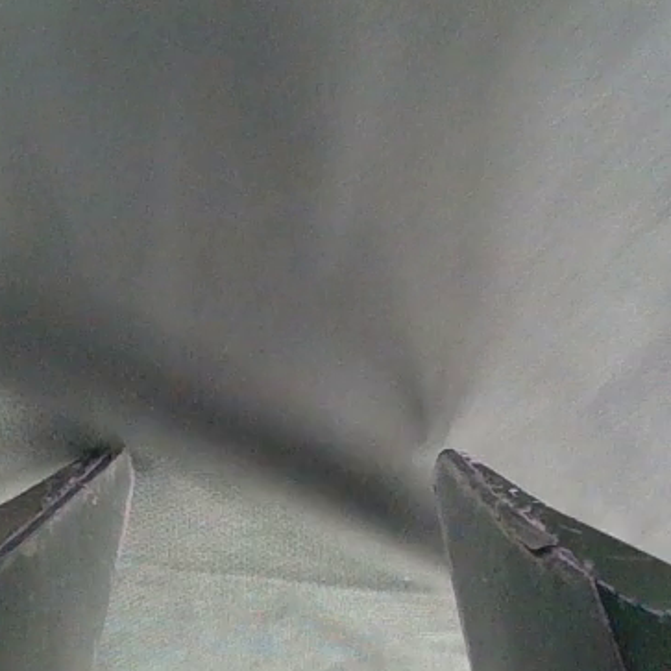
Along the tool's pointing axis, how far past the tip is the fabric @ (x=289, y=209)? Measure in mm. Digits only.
17
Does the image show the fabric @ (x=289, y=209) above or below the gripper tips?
above
